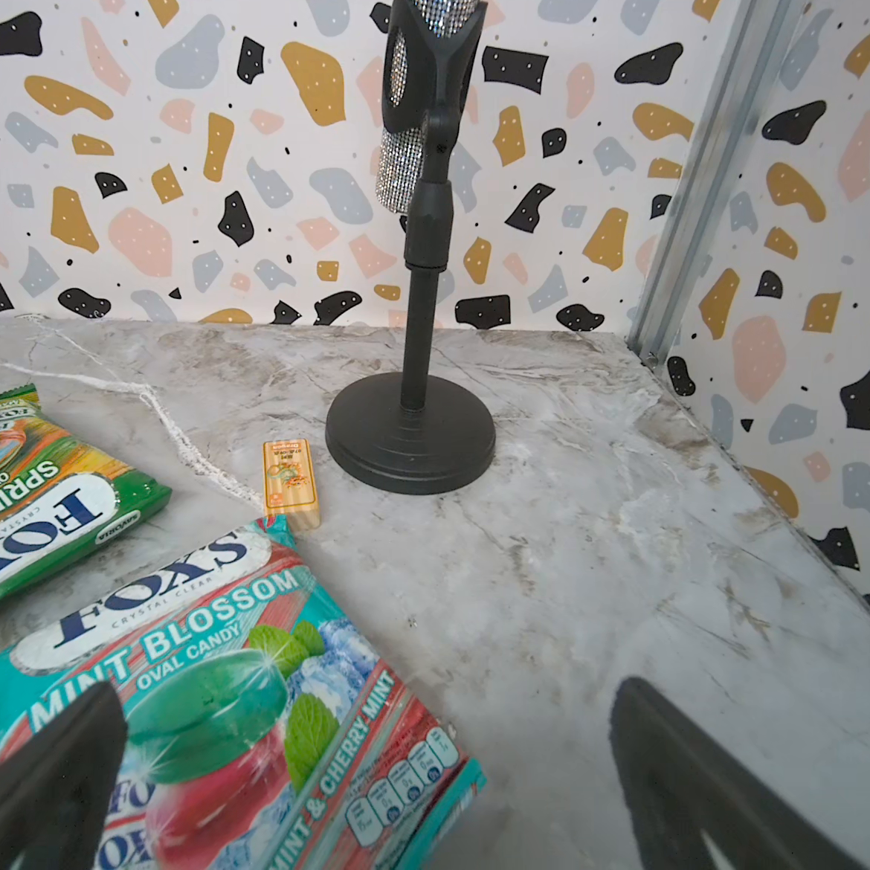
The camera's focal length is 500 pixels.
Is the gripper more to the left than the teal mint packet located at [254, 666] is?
no
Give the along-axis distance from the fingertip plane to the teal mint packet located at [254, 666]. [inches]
That'd be 2.4 inches.
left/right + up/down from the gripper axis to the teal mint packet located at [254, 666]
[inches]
The gripper should go 1.5 inches left and 2.6 inches down.
